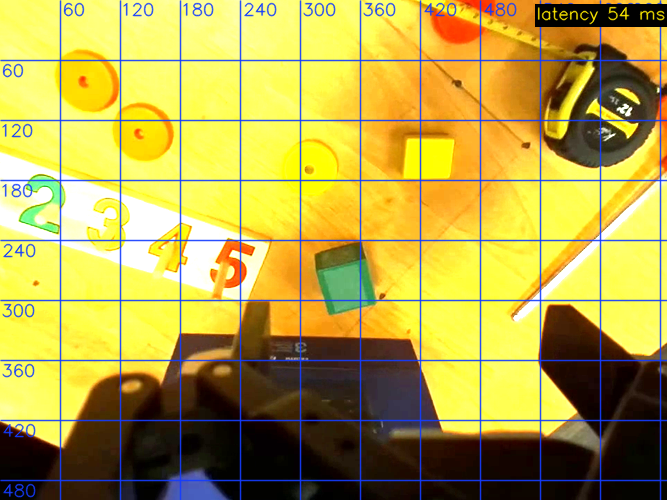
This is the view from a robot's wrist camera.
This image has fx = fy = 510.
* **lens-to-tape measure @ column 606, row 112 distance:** 320 millimeters
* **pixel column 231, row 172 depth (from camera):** 354 millimeters
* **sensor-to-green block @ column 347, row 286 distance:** 369 millimeters
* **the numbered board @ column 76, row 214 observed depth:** 351 millimeters
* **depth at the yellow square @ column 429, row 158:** 348 millimeters
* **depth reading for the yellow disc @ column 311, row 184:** 351 millimeters
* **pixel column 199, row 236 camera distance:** 361 millimeters
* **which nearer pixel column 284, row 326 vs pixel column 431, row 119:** pixel column 431, row 119
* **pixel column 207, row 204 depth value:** 363 millimeters
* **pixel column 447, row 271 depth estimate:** 402 millimeters
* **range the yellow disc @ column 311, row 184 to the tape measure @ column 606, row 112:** 189 millimeters
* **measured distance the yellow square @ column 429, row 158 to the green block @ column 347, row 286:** 106 millimeters
